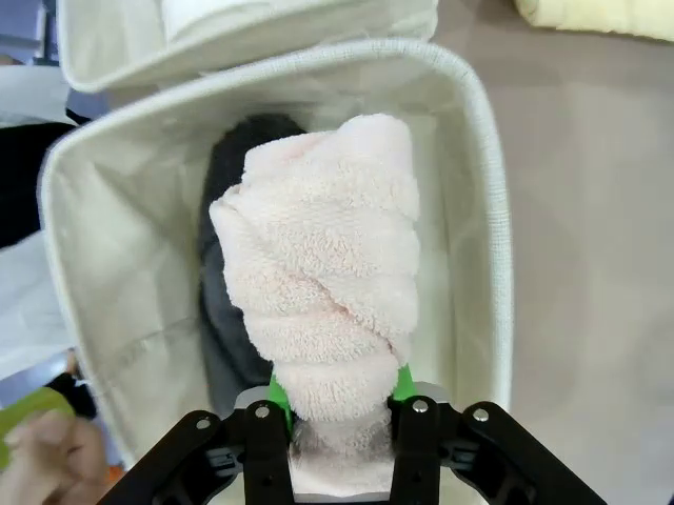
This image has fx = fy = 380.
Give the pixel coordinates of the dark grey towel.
(226,316)
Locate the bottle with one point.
No bottle visible.
